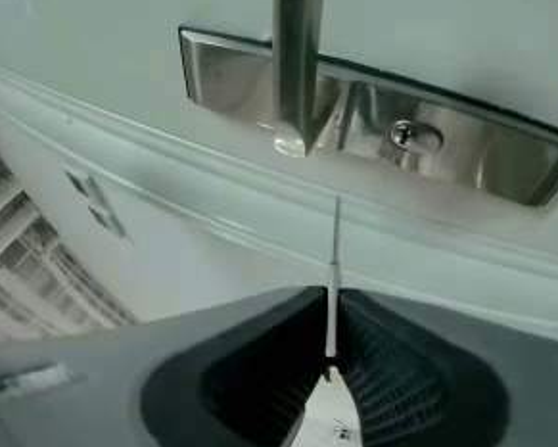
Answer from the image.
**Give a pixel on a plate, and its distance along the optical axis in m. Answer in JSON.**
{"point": [486, 152], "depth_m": 0.159}

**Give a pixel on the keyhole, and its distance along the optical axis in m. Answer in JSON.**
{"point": [405, 141], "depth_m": 0.179}

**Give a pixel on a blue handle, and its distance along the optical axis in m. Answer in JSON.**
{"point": null, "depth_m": null}

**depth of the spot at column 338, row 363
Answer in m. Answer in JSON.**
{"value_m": 0.109}

